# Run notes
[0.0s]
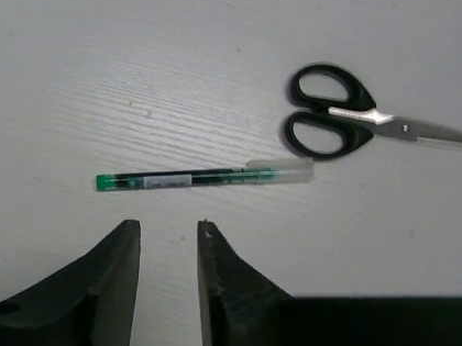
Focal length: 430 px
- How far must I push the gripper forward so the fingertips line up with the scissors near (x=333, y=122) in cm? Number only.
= 13.2
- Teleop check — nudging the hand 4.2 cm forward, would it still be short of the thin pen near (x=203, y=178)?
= yep
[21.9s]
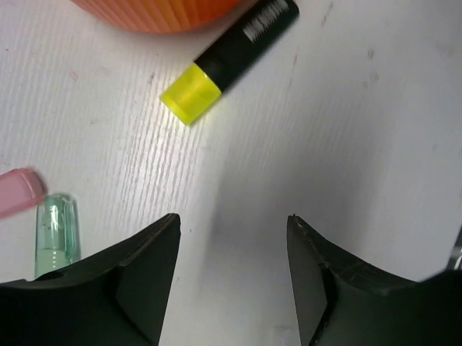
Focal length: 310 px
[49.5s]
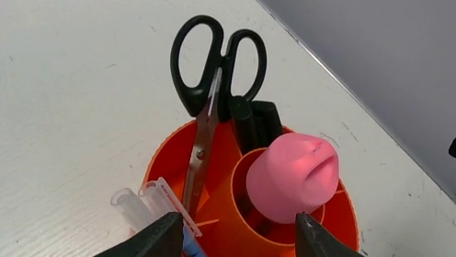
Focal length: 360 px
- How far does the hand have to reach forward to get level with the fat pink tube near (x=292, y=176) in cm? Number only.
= 2.8
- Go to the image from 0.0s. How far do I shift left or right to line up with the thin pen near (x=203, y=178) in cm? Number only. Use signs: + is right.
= 1.7
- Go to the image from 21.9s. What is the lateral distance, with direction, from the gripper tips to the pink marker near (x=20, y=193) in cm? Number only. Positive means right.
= -14.5
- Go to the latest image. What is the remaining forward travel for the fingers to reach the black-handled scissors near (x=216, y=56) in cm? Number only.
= 12.3
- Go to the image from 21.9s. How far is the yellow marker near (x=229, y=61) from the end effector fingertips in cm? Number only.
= 10.5
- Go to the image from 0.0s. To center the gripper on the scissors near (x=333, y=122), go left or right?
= right
